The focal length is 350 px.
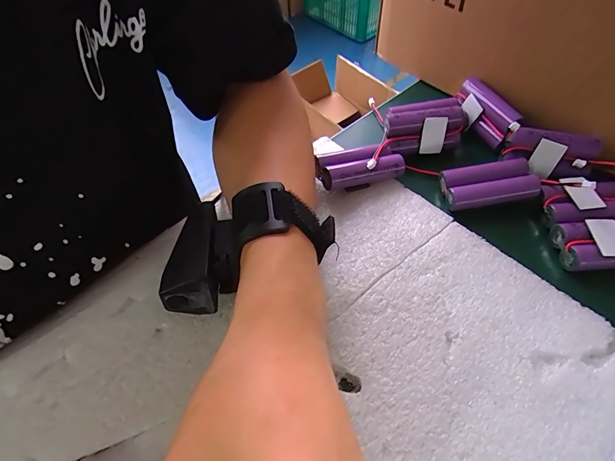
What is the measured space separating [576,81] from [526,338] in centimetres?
19.6

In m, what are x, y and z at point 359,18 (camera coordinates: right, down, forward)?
(0.246, -0.998, 1.679)

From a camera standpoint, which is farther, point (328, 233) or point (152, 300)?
point (152, 300)

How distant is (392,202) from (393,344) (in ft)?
0.359

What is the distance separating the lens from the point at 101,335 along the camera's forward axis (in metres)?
0.212

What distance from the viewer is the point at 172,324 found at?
0.217 metres

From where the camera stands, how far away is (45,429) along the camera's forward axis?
0.589 feet

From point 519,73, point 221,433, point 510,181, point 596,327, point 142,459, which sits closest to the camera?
point 221,433

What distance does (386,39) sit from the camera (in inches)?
15.16

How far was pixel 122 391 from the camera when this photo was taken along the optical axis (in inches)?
7.61

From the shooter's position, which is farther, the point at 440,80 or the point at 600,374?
the point at 440,80

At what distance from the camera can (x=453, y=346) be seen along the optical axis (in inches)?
8.13

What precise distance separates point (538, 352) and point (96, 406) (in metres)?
0.245

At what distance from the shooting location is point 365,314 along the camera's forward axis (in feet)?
0.719

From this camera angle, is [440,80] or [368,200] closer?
[368,200]

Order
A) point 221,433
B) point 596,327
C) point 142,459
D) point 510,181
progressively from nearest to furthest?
point 221,433, point 142,459, point 596,327, point 510,181

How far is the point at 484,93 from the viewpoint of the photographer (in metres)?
0.309

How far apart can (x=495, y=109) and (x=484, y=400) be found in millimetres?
237

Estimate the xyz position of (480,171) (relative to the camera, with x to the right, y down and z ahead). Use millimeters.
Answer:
(137, -46, 277)

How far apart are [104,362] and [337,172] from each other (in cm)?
18.7

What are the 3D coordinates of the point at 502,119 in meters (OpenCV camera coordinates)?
(0.167, -0.095, 0.299)

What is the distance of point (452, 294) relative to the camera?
0.225m

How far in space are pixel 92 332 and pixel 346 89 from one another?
984 mm
